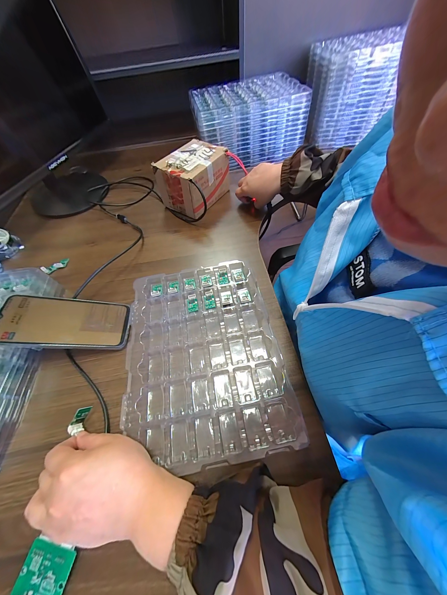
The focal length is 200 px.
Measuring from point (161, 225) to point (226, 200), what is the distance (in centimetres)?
17.4

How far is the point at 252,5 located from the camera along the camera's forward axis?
1.668ft

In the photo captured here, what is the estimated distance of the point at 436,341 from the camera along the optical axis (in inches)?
4.19

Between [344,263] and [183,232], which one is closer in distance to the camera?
[344,263]

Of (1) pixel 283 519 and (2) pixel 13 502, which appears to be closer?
(1) pixel 283 519

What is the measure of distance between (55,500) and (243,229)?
0.451m

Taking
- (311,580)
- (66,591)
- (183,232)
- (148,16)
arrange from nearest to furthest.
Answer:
(311,580) → (66,591) → (183,232) → (148,16)

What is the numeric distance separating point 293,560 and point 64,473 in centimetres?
19.0

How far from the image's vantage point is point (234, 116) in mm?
474

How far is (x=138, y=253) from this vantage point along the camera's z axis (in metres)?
0.416

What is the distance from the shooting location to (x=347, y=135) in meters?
0.549

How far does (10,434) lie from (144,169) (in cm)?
65.8

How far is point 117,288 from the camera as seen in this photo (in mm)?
369

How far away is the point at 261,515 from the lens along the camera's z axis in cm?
16.7

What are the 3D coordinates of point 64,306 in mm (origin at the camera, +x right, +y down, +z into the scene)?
(-238, 12, 298)

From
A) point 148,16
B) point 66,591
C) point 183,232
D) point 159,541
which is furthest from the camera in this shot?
point 148,16

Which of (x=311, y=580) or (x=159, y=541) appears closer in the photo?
(x=311, y=580)

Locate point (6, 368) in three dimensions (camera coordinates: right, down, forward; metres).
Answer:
(-0.297, 0.097, 0.272)

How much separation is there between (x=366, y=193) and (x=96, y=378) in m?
0.385

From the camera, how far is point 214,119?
466 mm

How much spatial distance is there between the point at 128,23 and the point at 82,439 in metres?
0.923

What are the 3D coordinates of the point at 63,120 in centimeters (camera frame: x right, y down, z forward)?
(-63.4, -70.4, 78.4)

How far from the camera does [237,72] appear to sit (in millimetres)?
615
